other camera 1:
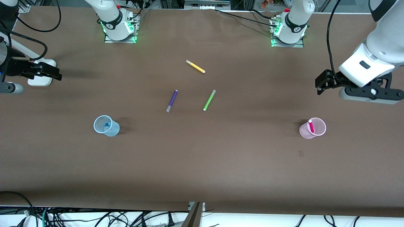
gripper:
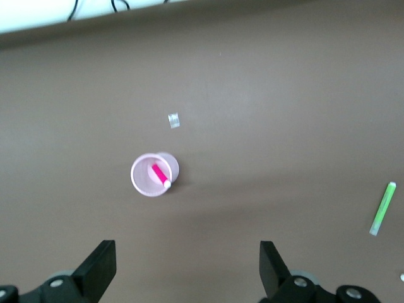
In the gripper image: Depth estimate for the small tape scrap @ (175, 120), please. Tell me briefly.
Maybe 0.605 m.

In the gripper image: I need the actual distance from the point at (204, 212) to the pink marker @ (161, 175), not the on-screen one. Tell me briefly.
Best guess: 0.156 m.

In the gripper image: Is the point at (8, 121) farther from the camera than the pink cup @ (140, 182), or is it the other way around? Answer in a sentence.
The farther one is the point at (8, 121).

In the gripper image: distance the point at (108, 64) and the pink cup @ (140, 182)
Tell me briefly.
0.306 m or so.

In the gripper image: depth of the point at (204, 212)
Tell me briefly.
0.618 m.

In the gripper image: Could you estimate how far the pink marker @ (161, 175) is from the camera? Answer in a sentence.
The pink marker @ (161, 175) sits about 0.547 m away.

